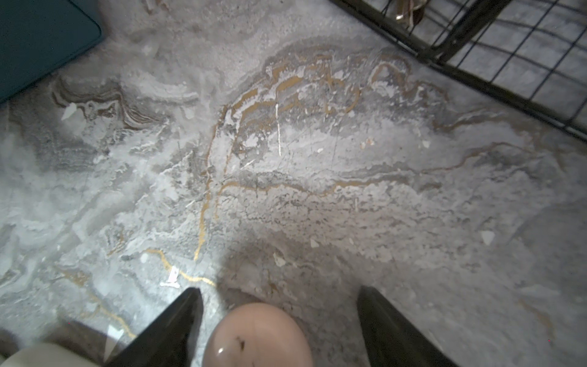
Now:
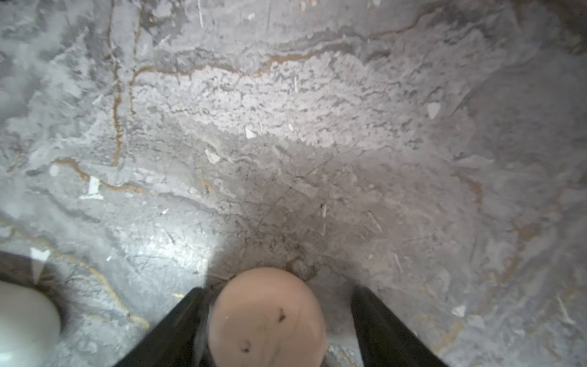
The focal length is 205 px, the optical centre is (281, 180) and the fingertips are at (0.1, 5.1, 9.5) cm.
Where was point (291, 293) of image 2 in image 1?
out of view
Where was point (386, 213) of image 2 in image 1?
[449, 334]
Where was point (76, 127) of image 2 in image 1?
[169, 224]
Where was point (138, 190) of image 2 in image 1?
[211, 283]
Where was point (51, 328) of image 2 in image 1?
out of view
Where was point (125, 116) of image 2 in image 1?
[210, 218]
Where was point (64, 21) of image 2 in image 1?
[176, 146]
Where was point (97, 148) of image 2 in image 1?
[182, 243]
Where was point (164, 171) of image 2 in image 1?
[236, 268]
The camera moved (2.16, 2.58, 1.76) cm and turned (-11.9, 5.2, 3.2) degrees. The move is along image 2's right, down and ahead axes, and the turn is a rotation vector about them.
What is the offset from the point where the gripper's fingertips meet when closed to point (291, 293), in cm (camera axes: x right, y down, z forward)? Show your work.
In image 1: out of view, so can't triangulate
Depth ≈ 7.9 cm
Right of the camera ≈ 0.4 cm
Down from the camera ≈ 4.1 cm
Offset = (right, down, depth) - fingertips = (0.4, 4.1, 7.9) - (0.1, 5.1, 9.5) = (0.3, -1.0, -1.6) cm
Would closing now pinch that exact spot? maybe
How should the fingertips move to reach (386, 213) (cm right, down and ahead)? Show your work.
In image 1: (449, 334)
Lens distortion: small, but non-square pixels can throw off triangulation
Depth ≈ 9.1 cm
Right of the camera ≈ 4.7 cm
Down from the camera ≈ 1.3 cm
Offset = (right, down, depth) - fingertips = (4.7, 1.3, 9.1) - (0.1, 5.1, 9.5) = (4.6, -3.8, -0.4) cm
Would closing now pinch that exact spot? no
